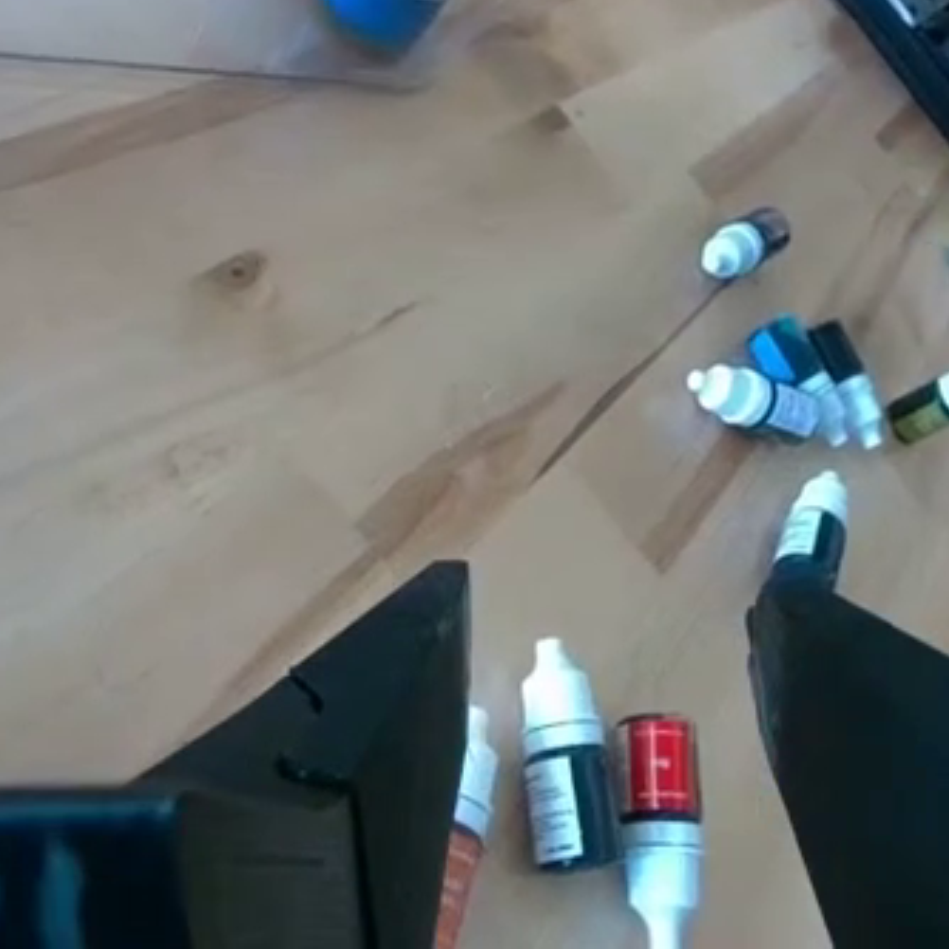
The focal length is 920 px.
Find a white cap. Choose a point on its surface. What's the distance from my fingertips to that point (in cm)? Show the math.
Where the fingertips would meet: pixel (621, 613), depth ≈ 11.0 cm
White cap: pixel (564, 723), depth ≈ 21.1 cm
Ahead = object depth − fingertip depth = 21.1 − 11.0 = 10.1 cm
Right of the fingertips ≈ -0.4 cm
Down from the fingertips ≈ 4.3 cm
Straight-line distance = √(ahead² + right² + down²) = √(10.1² + (-0.4)² + 4.3²) = 11.0 cm
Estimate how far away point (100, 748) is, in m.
0.167
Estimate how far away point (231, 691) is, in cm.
18.6
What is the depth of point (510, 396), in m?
0.274
